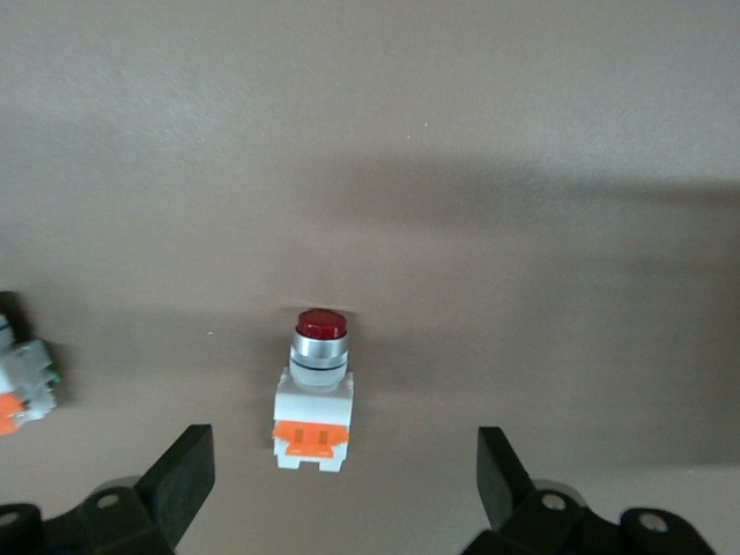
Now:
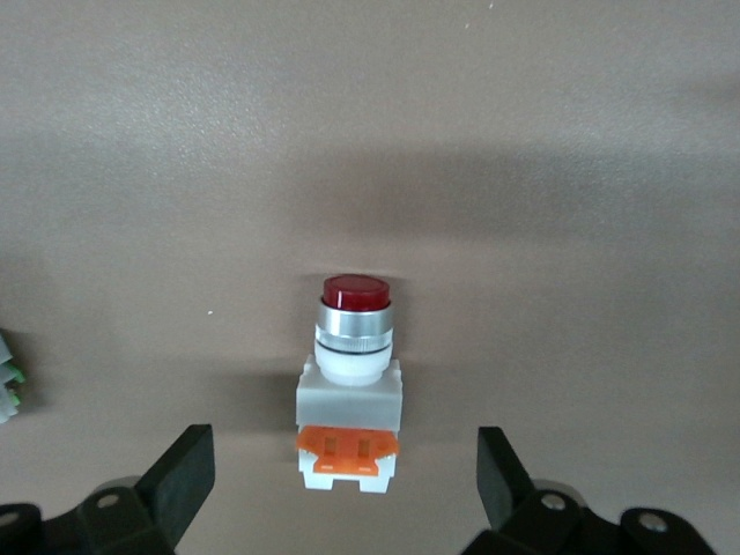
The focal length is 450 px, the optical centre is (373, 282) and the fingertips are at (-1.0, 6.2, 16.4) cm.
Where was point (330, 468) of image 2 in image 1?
[297, 452]
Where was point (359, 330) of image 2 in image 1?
[322, 353]
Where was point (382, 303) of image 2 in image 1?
[340, 333]
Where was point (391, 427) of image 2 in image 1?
[344, 422]
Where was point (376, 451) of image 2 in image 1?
[332, 440]
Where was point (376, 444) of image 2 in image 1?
[332, 435]
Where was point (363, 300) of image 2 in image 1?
[326, 331]
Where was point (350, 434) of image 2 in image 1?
[313, 426]
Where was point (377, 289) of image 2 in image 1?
[337, 323]
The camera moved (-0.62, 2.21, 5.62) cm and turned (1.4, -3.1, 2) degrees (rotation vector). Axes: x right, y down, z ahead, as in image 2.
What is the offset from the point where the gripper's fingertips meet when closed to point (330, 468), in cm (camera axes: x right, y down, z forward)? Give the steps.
Match in image 1: (297, 452)
Lens distortion: small
With the camera's turn undone = (297, 452) rotated by (-1.4, 3.1, -2) degrees = (327, 466)
Disparity in x = 327 - 330 = -3 px, too small to triangulate
Depth by eye ~ 15.6 cm
Right of the camera = (x - centre x) * depth / focal length = (330 - 373) * 15.6 / 450 = -1.5 cm
Down from the camera = (y - centre y) * depth / focal length = (468 - 282) * 15.6 / 450 = 6.4 cm
Offset = (right, down, depth) - fingertips = (-1.5, 6.4, 15.6) - (-1.0, 6.2, 16.4) = (-0.5, 0.2, -0.8) cm
Between the fingers? yes
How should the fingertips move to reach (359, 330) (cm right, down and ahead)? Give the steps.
Match in image 1: (322, 353)
Lens distortion: small
With the camera's turn undone = (322, 353) rotated by (-1.4, 3.1, -2) degrees = (349, 365)
Disparity in y = 365 - 330 = 35 px
Pixels from centre = 365 - 282 = 83 px
Depth = (focal length * move down - pixels from centre * move ahead) / disparity = (450 * 2.21 - 83 * 5.62) / 35 = (994.5 - 466.46) / 35 = 528.04 / 35 = 15.1 cm
Right of the camera = (x - centre x) * depth / focal length = (359 - 373) * 15.1 / 450 = -0.5 cm
Down from the camera = (y - centre y) * depth / focal length = (330 - 282) * 15.1 / 450 = 1.6 cm
Offset = (right, down, depth) - fingertips = (-0.5, 1.6, 15.1) - (-1.0, 6.2, 16.4) = (0.5, -4.6, -1.3) cm
Between the fingers? no
